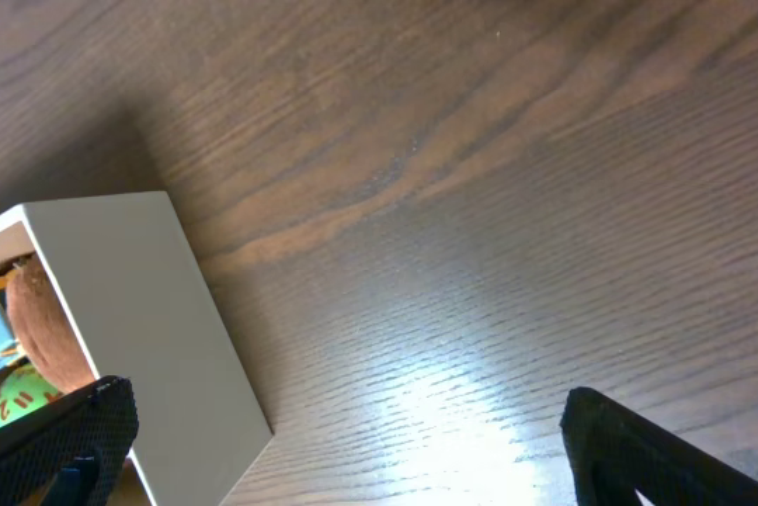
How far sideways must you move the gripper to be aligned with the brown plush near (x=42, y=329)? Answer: About 159 mm to the left, I think.
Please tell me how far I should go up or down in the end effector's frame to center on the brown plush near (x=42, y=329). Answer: Go 64 mm down.
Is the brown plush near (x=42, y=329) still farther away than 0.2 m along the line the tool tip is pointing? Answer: no
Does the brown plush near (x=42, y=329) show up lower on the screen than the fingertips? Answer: No.
